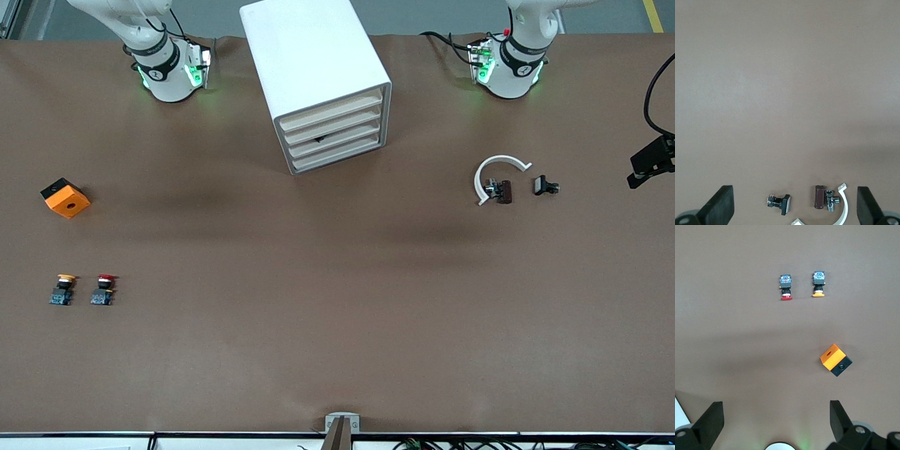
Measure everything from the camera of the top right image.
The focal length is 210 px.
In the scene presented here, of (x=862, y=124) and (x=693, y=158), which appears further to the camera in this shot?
(x=693, y=158)

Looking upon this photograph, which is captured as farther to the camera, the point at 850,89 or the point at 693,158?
the point at 693,158

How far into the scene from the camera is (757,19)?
1.994 ft

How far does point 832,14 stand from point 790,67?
0.193 meters

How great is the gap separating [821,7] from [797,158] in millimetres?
437

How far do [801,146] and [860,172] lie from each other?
190mm

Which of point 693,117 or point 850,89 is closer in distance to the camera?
point 850,89

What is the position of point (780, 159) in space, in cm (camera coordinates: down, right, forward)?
(13.8, -2.0, 61.6)

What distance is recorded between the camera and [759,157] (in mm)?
621

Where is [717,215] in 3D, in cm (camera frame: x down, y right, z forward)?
(6.2, -4.1, 12.7)

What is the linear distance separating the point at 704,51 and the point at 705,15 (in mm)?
99

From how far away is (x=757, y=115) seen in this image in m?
0.618

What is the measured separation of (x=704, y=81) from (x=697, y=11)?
19.5 centimetres

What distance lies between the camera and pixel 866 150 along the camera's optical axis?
1.948 feet

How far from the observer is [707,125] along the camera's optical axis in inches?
24.81

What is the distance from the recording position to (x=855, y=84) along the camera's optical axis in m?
0.592

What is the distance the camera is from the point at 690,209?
2.106ft

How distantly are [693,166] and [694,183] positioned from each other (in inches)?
2.05

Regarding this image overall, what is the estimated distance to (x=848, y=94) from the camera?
1.949 ft

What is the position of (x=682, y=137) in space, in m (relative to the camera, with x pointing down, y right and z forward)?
(0.071, -0.302, 0.637)

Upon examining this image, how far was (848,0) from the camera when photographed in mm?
585
